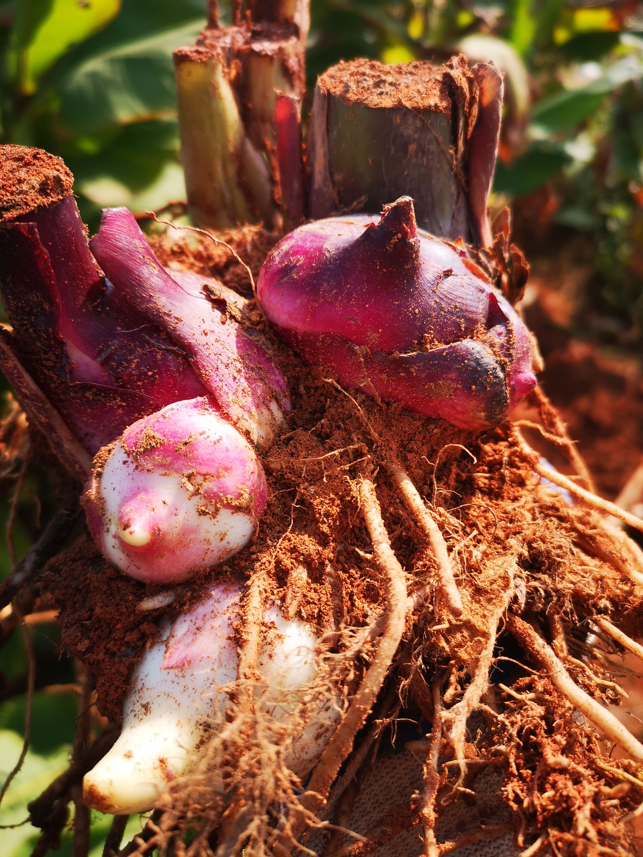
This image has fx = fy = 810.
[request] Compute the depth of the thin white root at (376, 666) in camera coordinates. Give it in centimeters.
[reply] 22.5 cm
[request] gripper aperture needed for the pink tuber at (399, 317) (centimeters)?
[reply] 5.4 cm
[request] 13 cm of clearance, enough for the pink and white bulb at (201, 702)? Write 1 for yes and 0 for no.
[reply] 1
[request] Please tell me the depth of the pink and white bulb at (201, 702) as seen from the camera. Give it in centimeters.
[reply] 22.9 cm
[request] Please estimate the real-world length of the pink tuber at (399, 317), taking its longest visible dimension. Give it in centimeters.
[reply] 9.4 cm
